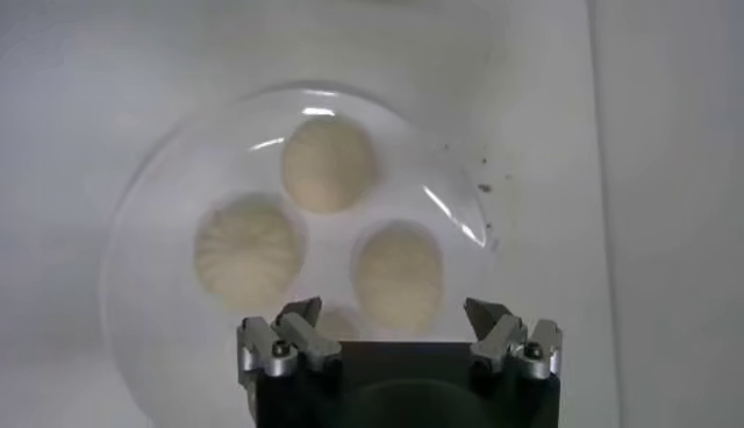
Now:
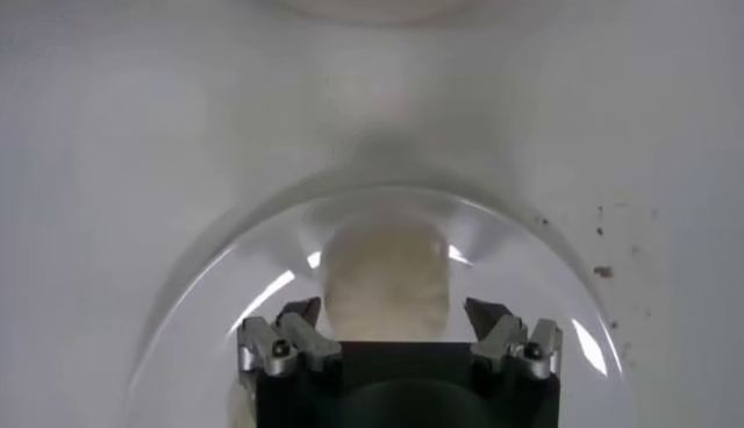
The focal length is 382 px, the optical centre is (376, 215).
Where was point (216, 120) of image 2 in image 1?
[208, 17]
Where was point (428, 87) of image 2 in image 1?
[370, 20]
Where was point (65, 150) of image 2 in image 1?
[85, 19]
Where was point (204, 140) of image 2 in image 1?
[197, 29]
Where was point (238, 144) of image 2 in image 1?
[224, 37]
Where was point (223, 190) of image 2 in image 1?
[208, 67]
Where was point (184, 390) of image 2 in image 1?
[160, 206]
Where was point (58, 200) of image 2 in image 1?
[75, 55]
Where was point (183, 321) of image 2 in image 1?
[166, 153]
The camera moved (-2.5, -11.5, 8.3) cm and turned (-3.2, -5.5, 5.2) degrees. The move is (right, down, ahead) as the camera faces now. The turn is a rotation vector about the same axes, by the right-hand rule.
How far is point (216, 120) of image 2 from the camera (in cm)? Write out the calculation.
Match in image 1: (208, 17)
Lens distortion: small
Without the rotation = (208, 17) rotated by (3.2, 5.5, -5.2) degrees = (228, 12)
Shift in y = 12 - 120 = -108 px
Pixels from centre = 12 - 215 = -203 px
Depth = (focal length * move down - pixels from centre * move ahead) / shift = (382 * (-11.5) - (-203) * 8.3) / (-108) = (-4393 - (-1684.9)) / (-108) = -2708.1 / (-108) = 25.1 cm
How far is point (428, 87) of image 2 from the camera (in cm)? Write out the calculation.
Match in image 1: (370, 20)
Lens distortion: small
Without the rotation = (370, 20) rotated by (3.2, 5.5, -5.2) degrees = (388, -8)
Shift in y = -8 - 87 = -95 px
Pixels from centre = -8 - 215 = -223 px
Depth = (focal length * move down - pixels from centre * move ahead) / shift = (382 * (-11.5) - (-223) * 8.3) / (-95) = (-4393 - (-1850.9)) / (-95) = -2542.1 / (-95) = 26.8 cm
